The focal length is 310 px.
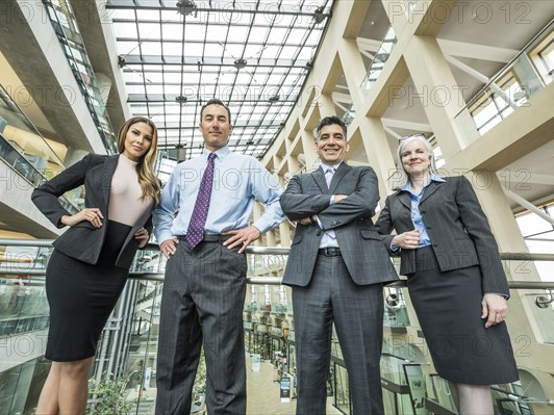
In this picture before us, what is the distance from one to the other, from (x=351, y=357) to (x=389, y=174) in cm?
850

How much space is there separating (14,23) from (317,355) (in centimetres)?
933

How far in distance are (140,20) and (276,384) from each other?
58.1 feet

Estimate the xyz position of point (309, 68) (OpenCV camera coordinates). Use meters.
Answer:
(1.87, -7.92, 17.39)

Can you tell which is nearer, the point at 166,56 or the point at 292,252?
the point at 292,252

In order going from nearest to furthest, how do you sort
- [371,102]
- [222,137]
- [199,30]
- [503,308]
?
[503,308] < [222,137] < [371,102] < [199,30]

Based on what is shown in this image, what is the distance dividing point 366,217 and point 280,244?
21.1 m

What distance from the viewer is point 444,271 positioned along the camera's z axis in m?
1.78

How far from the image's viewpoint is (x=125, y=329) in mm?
2555

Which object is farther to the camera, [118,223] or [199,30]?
[199,30]

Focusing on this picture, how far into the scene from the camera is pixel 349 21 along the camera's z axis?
11.7 m

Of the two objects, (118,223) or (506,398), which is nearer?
(118,223)

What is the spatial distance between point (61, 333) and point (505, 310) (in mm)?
2314

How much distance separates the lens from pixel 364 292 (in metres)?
1.66

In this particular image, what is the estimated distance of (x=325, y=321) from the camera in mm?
1668

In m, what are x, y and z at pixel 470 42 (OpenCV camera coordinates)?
(6.05, -5.18, 9.51)

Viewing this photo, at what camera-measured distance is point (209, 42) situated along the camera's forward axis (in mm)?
15210

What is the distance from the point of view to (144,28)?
45.9 feet

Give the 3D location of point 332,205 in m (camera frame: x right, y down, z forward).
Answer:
(0.34, -0.01, 1.87)

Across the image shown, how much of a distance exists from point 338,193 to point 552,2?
1083 cm

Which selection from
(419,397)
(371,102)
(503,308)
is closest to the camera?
(503,308)

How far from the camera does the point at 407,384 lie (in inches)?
103

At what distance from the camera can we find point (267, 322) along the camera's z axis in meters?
11.4
